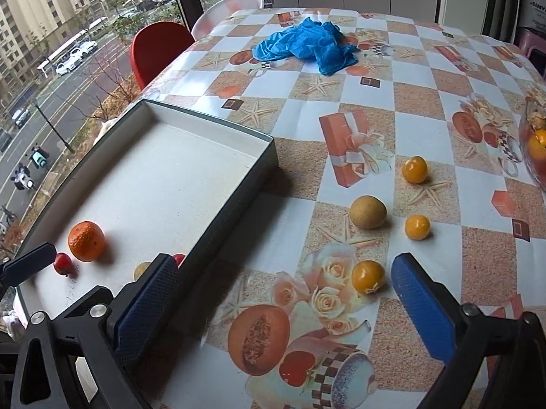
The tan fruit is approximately 2.8 cm in width.
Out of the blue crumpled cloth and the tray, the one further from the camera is the blue crumpled cloth.
